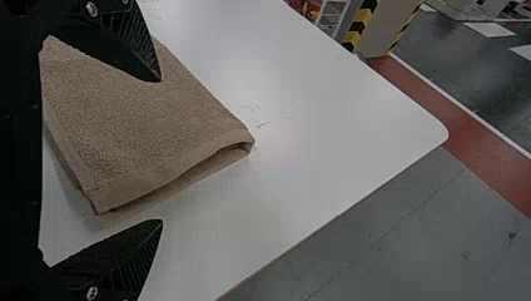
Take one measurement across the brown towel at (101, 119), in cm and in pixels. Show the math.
Actual size: about 16.5 cm
Opposite edges: (52, 144), (190, 75)
Size in the image = sqrt((190 - 52)^2 + (144 - 75)^2) = 154 px
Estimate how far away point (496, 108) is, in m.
2.832
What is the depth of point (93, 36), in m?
0.137
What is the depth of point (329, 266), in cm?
110.0
